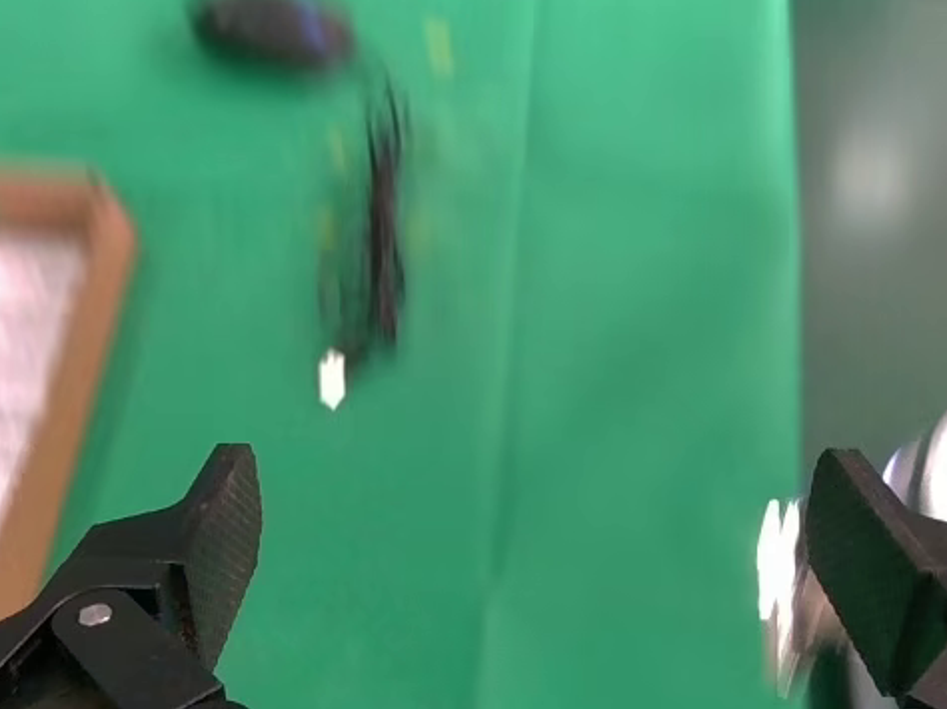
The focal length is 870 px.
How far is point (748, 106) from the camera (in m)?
0.492
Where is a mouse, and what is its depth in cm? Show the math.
Pixel: (264, 20)
Opposite edges: (195, 7), (354, 40)
Span in pixels = sqrt((354 - 195)^2 + (40 - 7)^2) = 162 px
Actual span: about 9.6 cm
Distance from the camera = focal length * actual span / span in pixels = 870 * 9.6 / 162 = 51.6 cm
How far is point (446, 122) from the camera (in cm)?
49.4
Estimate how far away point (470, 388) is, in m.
0.437
